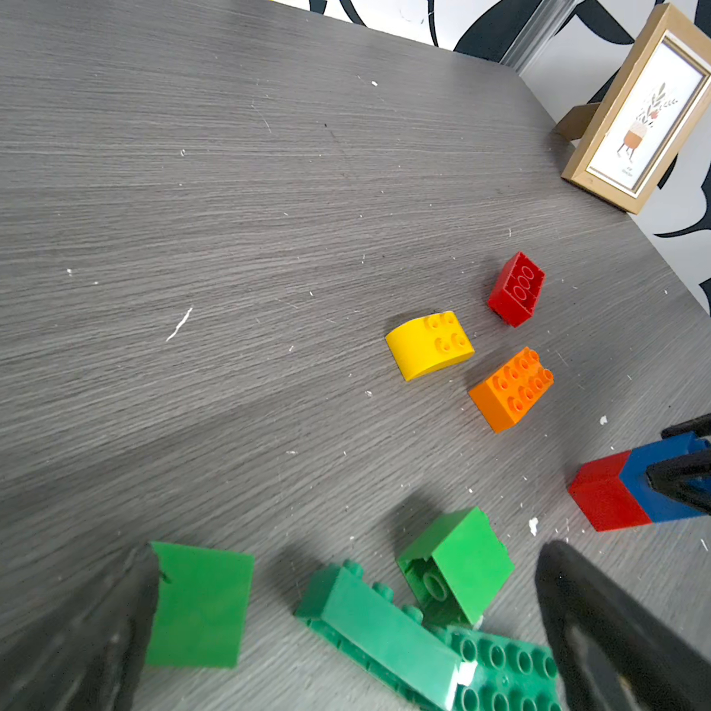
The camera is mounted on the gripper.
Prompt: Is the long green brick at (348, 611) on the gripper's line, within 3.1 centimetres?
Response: no

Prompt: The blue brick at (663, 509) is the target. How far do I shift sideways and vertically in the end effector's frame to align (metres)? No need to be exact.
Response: right 0.20 metres; down 0.10 metres

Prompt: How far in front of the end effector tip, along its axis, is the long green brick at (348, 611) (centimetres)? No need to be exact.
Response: 3 centimetres

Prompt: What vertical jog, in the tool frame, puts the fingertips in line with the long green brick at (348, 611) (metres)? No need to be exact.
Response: down 0.07 metres

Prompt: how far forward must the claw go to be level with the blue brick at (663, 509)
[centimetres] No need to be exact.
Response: 11 centimetres

